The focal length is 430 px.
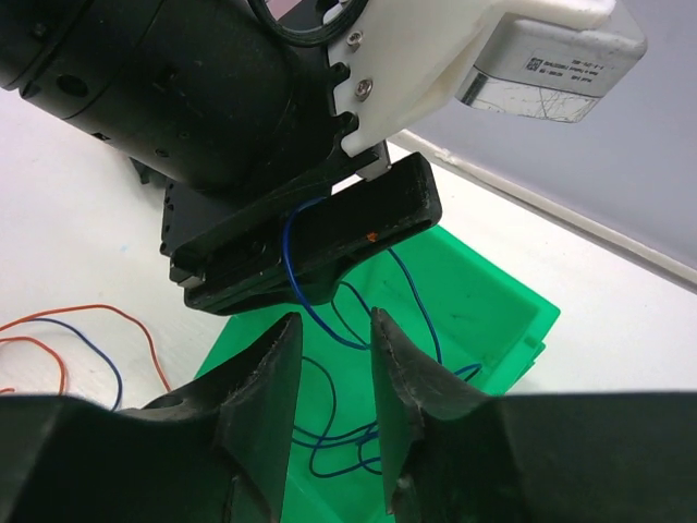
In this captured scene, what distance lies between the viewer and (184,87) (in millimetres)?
106

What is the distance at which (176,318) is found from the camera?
294mm

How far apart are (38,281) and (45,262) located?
0.02 meters

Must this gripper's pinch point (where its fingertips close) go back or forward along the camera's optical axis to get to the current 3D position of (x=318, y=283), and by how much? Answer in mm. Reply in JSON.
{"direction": "forward", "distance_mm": 22}

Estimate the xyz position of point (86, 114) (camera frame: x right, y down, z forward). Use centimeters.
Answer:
(-6.5, -3.7, 10.4)

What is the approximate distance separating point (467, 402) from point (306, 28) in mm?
132

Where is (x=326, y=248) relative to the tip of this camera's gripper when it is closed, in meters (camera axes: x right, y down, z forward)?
(-0.003, -0.024, -0.010)

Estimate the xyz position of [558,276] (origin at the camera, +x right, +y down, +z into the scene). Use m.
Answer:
(0.183, 0.010, 0.379)

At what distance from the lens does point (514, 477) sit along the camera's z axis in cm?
3.0

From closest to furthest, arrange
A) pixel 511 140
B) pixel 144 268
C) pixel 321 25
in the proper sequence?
1. pixel 321 25
2. pixel 144 268
3. pixel 511 140

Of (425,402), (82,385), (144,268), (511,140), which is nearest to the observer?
(425,402)

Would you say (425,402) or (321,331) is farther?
(321,331)

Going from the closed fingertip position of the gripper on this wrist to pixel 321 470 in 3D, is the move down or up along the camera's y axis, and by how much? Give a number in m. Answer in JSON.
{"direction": "down", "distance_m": 0.097}

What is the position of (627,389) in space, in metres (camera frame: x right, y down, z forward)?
(0.203, 0.091, 0.311)

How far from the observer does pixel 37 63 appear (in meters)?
0.09

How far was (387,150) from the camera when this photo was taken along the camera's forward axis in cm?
12.5

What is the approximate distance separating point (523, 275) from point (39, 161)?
436 mm

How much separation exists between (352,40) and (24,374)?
266 mm

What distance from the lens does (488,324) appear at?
283mm

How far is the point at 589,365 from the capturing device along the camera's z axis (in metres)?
0.32

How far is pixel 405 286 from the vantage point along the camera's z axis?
0.32 metres

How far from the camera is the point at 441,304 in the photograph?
303 millimetres

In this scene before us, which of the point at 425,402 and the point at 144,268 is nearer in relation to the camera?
the point at 425,402

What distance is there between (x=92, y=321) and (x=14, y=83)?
0.22m

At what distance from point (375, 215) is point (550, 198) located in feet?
1.30

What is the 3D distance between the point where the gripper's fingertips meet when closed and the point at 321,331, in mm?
155

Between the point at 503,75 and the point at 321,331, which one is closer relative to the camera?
the point at 503,75
